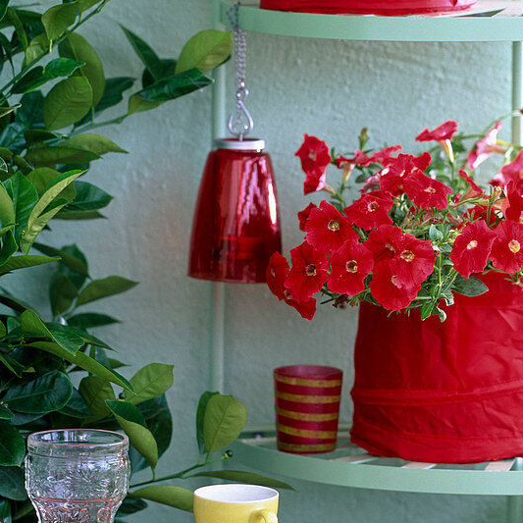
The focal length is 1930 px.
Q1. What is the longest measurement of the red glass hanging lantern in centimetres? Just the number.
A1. 26

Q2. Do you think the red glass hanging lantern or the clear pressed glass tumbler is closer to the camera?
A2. clear pressed glass tumbler

